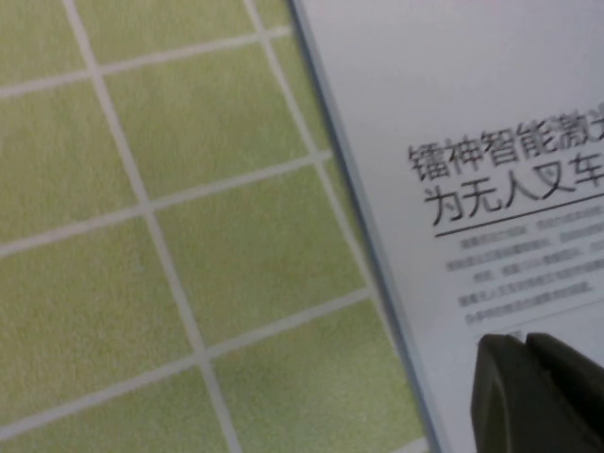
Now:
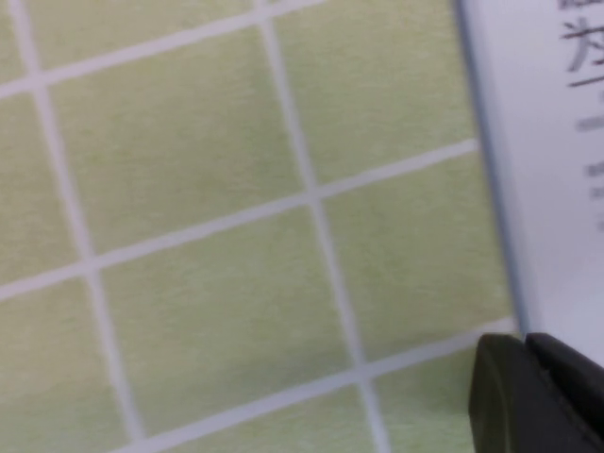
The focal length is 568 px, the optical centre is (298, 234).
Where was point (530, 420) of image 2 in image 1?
on the gripper
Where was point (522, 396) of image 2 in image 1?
on the gripper
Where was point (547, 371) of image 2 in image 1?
on the gripper
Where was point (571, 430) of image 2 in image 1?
on the gripper
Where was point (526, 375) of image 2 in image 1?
on the gripper
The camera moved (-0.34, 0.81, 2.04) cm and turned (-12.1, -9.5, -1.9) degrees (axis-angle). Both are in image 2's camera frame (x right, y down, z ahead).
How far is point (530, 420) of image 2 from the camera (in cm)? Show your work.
Match in image 1: it moves with the camera, so can't triangulate
Depth by eye ≈ 7.9 cm
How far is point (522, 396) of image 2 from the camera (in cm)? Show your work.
Match in image 1: it moves with the camera, so can't triangulate
Depth by eye ≈ 8.6 cm
